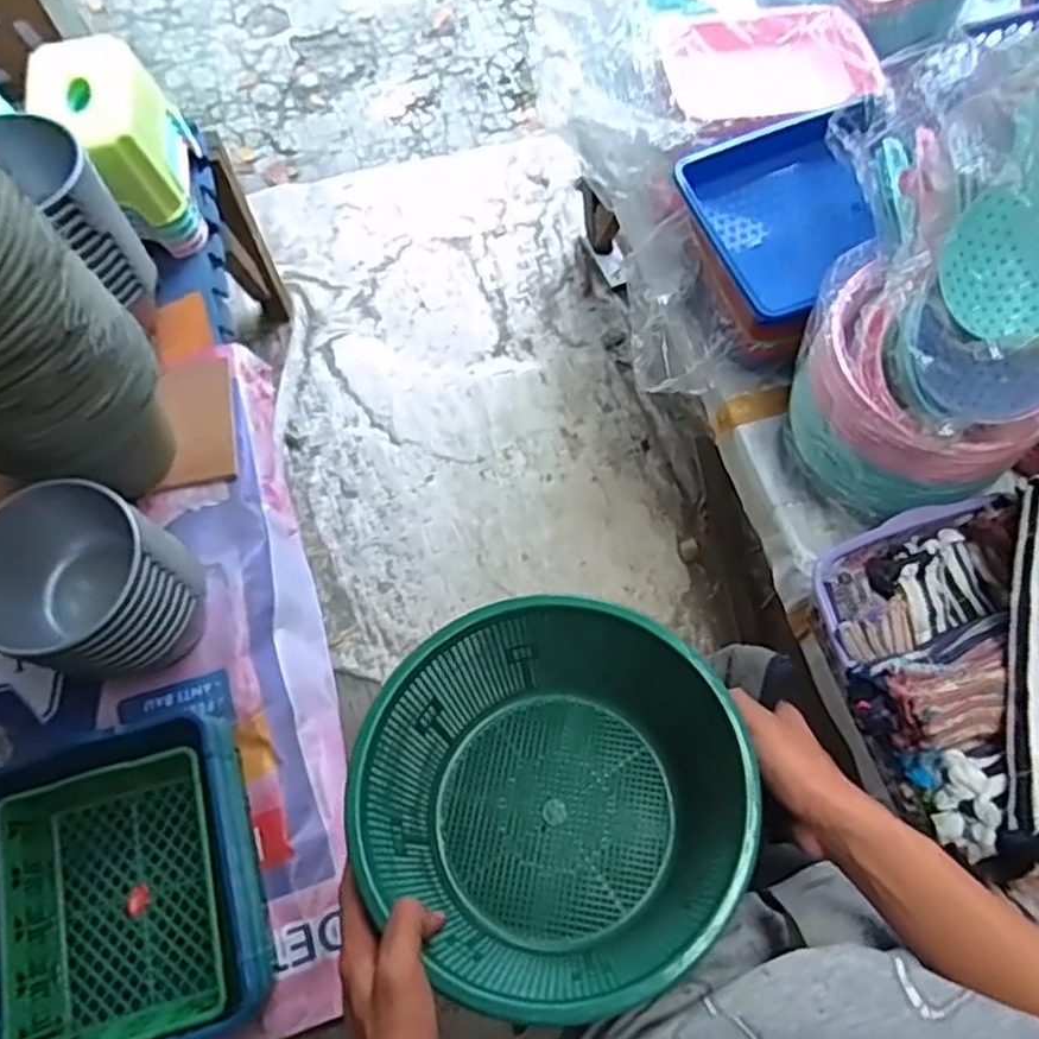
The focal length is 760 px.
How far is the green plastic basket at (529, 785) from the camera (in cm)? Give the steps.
Opposite edges: (553, 596), (553, 1027)
Real size ≈ 30.6 cm
Size in pixels = 1027 - 596 = 431 px
Distance = focal length * real size / size in pixels = 760 * 30.6 / 431 = 54.0 cm
